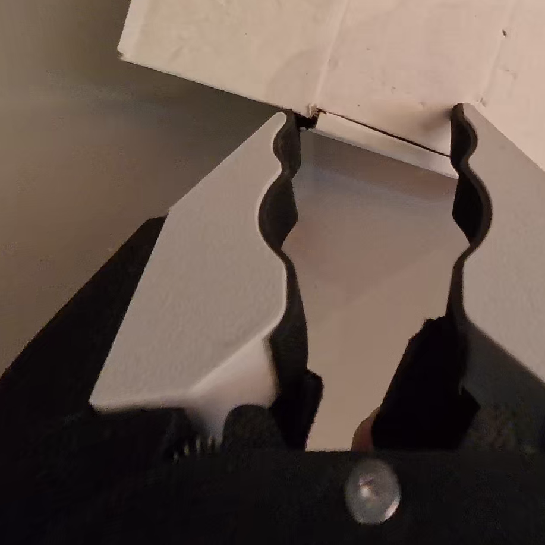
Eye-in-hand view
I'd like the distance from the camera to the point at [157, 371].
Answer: 7.4 cm
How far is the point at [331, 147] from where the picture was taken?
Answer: 18.4 cm
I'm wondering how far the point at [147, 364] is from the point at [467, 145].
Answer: 8.3 cm
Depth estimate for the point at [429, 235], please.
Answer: 20.4 cm
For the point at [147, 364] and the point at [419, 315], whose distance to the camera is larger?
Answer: The point at [419, 315]
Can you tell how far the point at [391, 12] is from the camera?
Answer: 12.2 cm
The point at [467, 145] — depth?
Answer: 10.8 cm
